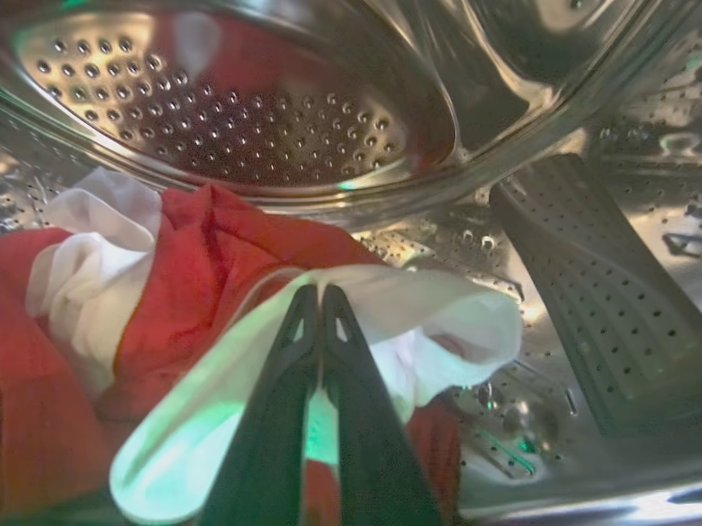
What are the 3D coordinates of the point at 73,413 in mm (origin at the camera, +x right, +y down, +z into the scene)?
(-112, 61, 139)

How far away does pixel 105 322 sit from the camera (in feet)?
0.543

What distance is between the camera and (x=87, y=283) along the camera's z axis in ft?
0.545

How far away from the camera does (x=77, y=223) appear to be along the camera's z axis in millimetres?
178

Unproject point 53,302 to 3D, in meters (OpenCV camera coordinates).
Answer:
(-0.142, 0.019, 0.162)

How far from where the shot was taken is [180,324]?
172 millimetres

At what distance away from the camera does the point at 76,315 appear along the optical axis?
0.539ft

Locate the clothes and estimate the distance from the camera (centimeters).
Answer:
[194,249], 18.6 centimeters

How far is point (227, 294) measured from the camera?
18.0 centimetres

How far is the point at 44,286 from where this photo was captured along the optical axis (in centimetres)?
16.3

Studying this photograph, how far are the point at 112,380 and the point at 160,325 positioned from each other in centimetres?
3.2

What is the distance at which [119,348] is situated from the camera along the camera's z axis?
0.164m

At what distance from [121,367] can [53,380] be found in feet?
0.088

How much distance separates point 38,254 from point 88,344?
0.052 metres
